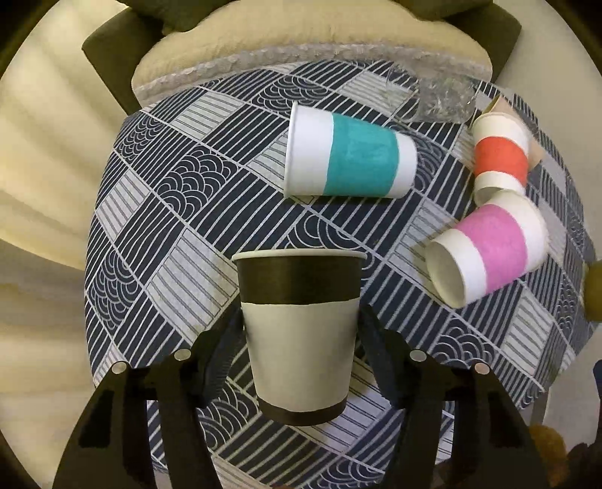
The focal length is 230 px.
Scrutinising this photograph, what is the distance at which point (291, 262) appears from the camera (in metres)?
0.095

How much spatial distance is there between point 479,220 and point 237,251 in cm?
18.7

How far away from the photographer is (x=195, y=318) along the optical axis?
0.171 metres

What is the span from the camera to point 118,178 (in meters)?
0.221

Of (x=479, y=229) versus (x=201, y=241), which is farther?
(x=201, y=241)

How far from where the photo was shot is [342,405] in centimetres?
10.6

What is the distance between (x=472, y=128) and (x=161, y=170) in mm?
352

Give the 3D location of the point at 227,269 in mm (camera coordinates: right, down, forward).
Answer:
(-60, 15, 181)

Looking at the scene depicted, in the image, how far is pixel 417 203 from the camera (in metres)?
0.187

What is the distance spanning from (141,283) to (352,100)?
0.977 feet

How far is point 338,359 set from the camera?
102 millimetres

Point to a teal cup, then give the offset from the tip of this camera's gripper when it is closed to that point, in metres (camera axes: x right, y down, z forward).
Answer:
(350,159), offset (0.031, -0.094, 0.007)

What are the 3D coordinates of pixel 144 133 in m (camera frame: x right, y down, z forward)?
(-0.218, -0.164, 0.237)

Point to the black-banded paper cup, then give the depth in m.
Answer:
[299,335], 0.096 m

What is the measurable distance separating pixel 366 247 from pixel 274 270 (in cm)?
10.4

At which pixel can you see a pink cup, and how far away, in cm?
[489, 248], 11.4 cm

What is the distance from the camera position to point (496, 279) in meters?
0.115

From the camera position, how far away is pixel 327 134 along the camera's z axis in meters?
0.132

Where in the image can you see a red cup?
[499, 158]

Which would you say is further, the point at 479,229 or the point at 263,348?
the point at 479,229
